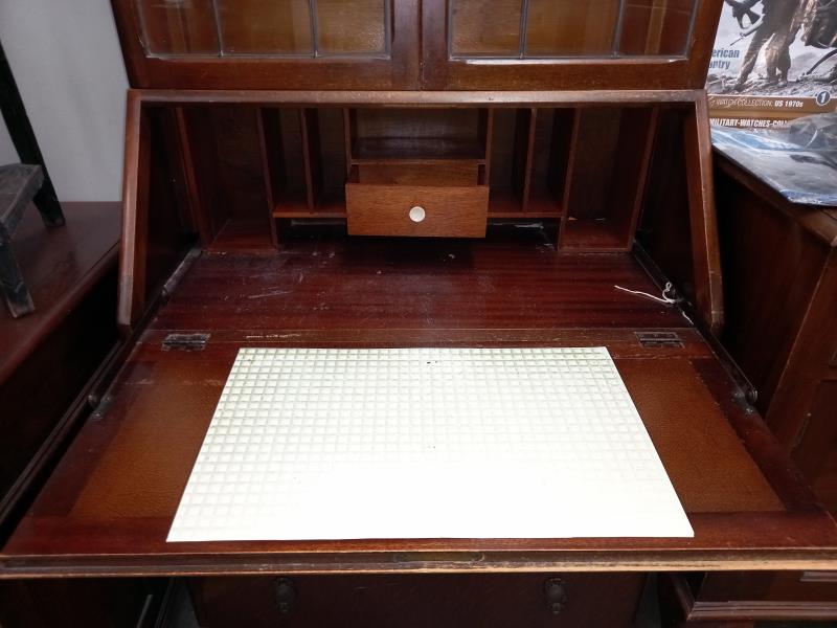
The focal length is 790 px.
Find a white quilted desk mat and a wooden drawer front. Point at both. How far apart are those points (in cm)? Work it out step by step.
White quilted desk mat: at (428, 448), depth ≈ 87.9 cm
Wooden drawer front: at (405, 199), depth ≈ 117.1 cm
Gap across the image ≈ 32.0 cm
Depth gap = 117.1 - 87.9 = 29.2 cm
Straight-line distance = √(gap across the image² + depth gap²) = √(32.0² + 29.2²) = 43.3 cm
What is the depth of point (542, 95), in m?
1.039
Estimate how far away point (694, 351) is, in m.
1.042
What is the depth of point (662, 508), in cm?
81.6
